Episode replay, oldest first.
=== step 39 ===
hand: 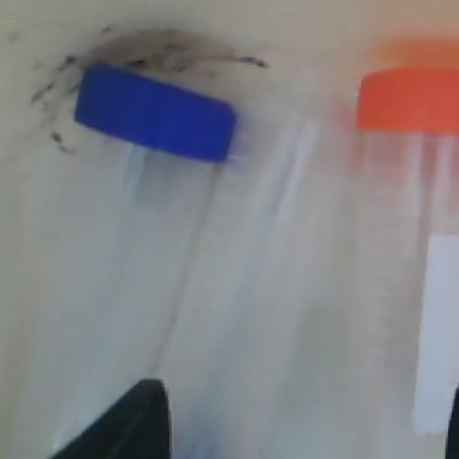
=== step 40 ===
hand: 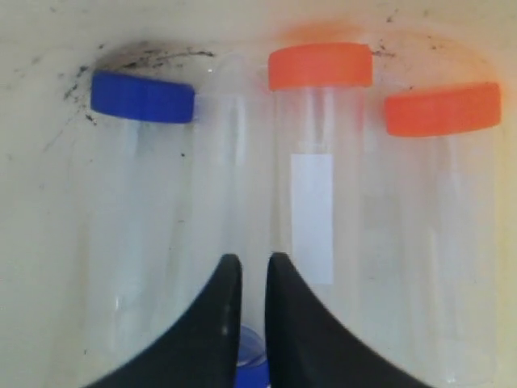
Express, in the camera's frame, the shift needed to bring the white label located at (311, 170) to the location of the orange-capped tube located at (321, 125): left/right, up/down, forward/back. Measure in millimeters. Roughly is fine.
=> right by 3, up by 15 and back by 1
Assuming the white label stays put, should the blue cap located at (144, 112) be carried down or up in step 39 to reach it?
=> down
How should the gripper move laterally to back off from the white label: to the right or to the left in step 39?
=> left
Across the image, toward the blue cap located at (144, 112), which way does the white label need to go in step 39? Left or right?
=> left
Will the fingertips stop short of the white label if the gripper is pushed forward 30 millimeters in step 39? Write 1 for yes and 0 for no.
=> 1
